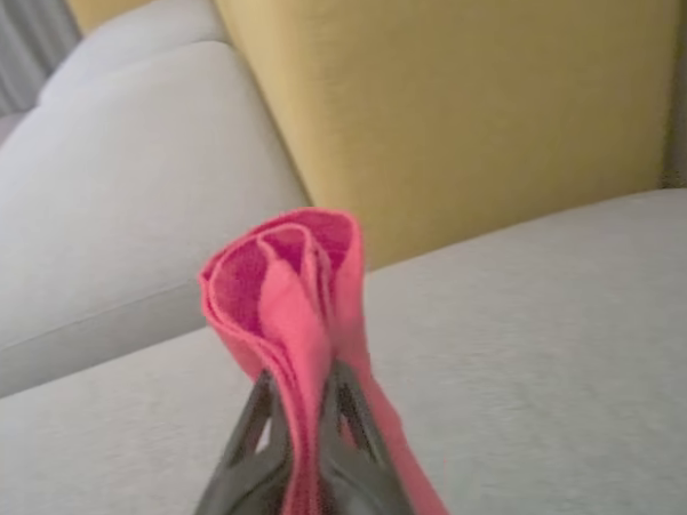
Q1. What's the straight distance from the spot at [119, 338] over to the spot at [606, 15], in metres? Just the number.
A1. 0.492

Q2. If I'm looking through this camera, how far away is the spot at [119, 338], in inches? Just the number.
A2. 21.1

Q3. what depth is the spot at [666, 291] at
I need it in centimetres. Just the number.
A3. 32.5

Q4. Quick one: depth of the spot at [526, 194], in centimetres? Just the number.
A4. 51.5

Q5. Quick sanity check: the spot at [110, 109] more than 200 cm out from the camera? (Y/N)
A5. N

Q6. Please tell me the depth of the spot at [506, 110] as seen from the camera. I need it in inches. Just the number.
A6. 18.5

